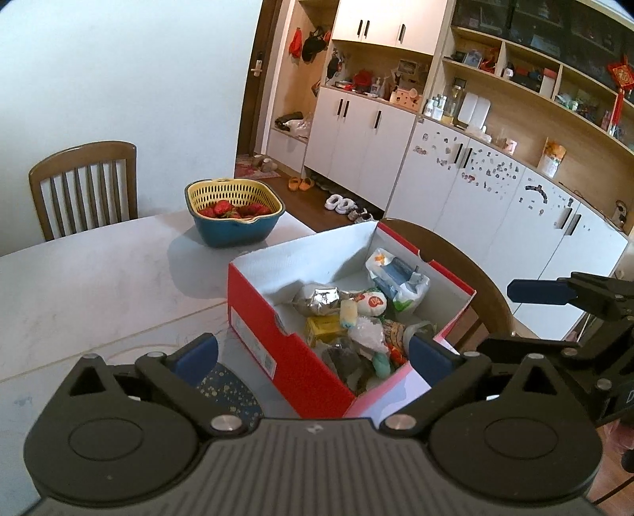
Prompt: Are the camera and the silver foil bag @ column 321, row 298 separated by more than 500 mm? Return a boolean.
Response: false

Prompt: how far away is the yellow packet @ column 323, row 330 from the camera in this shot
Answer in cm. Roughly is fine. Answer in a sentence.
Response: Relative to the camera, the yellow packet @ column 323, row 330 sits at a depth of 38 cm.

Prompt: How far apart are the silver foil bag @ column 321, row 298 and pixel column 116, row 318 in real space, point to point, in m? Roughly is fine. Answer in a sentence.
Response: Going straight from the silver foil bag @ column 321, row 298 to pixel column 116, row 318 covers 0.30 m.

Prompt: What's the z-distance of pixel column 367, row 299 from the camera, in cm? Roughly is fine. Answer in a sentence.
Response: Pixel column 367, row 299 lies at roughly 43 cm from the camera.

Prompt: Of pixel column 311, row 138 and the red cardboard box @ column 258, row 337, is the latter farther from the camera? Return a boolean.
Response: false

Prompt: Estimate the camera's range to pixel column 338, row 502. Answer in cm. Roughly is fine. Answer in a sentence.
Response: The range from the camera to pixel column 338, row 502 is 4 cm.

